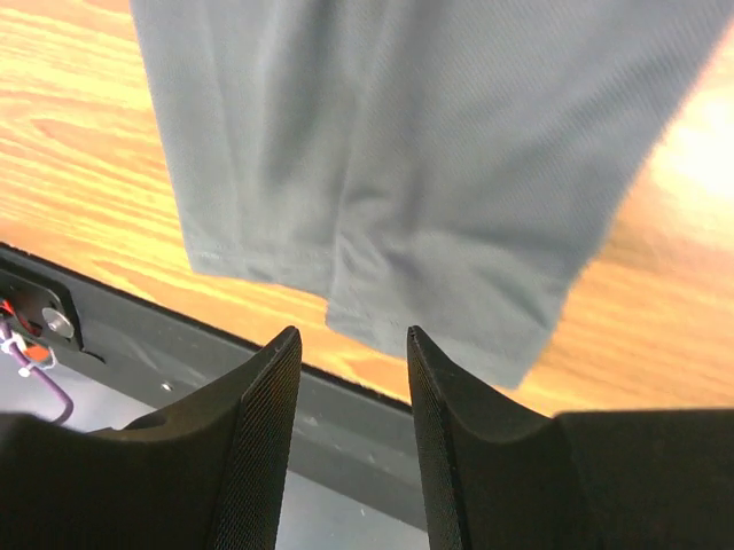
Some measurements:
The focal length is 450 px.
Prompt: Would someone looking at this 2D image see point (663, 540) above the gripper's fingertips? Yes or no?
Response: No

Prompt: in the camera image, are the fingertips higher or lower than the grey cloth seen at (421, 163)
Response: Lower

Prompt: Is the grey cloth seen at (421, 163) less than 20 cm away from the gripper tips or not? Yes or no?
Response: Yes

